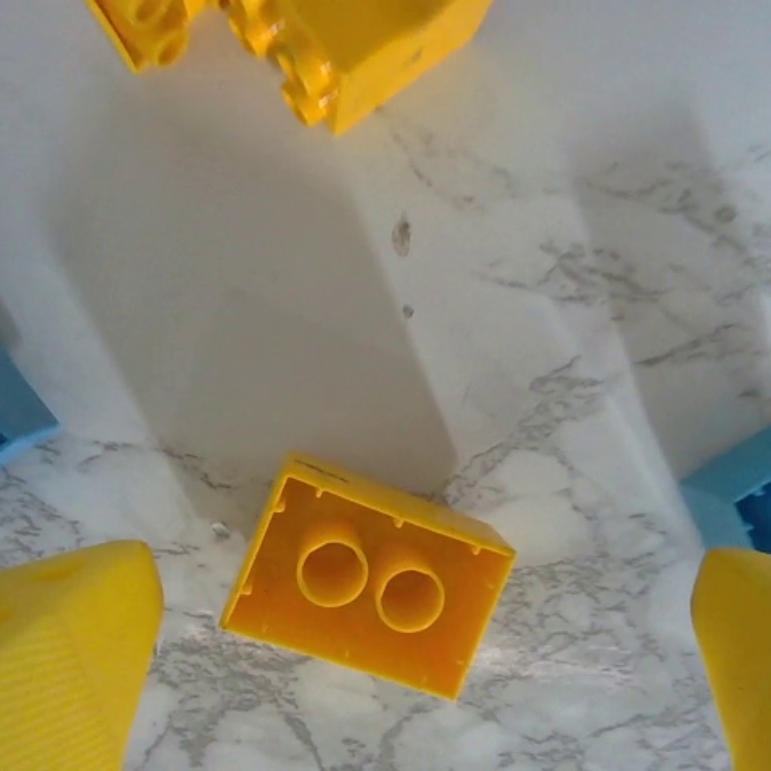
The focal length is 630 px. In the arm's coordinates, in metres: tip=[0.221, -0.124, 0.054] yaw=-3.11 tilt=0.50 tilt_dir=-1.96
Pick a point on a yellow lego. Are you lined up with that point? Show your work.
Yellow lego: at (367, 599)
Going straight down, the gripper lands at: (398, 529)
Error right in the image ≈ -0.006 m
Error up in the image ≈ -0.016 m
Image right, in the arm's axes = (cos(yaw), sin(yaw)) = (cos(-3.11), sin(-3.11)) = (-1.000, -0.032)
Image up, in the arm's axes = (-sin(yaw), cos(yaw)) = (0.032, -1.000)
Move = error right * image right + error up * image up = -0.006 * (-1.000, -0.032) + (-0.016) * (0.032, -1.000) = (0.005, 0.016) m
Goal = tip + move = (0.221, -0.124) + (0.005, 0.016) = (0.226, -0.108) m
Distance to move = sqrt(0.005^2 + 0.016^2) = 0.017 m
Lined up (within 0.02 m)? 0.017 < 0.02, so yes
